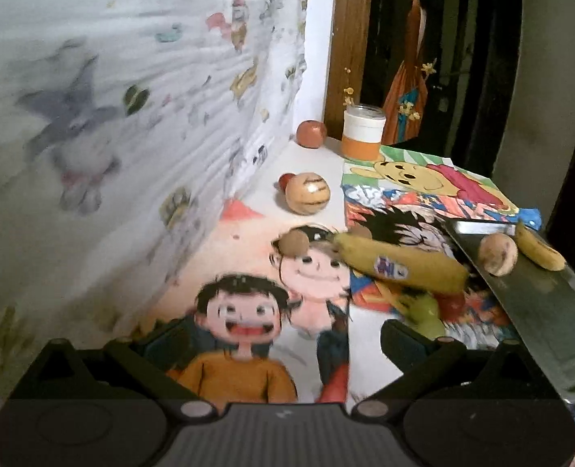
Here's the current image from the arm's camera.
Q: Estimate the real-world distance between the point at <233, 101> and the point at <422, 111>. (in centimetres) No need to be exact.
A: About 139 centimetres.
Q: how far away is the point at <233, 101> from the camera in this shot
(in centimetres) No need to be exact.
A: About 23 centimetres.
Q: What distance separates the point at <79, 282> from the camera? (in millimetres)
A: About 110 millimetres.
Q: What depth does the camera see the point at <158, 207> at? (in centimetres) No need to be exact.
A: About 16 centimetres.
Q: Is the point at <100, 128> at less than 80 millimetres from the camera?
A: No.
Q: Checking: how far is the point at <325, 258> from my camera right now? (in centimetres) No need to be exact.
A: About 31 centimetres.
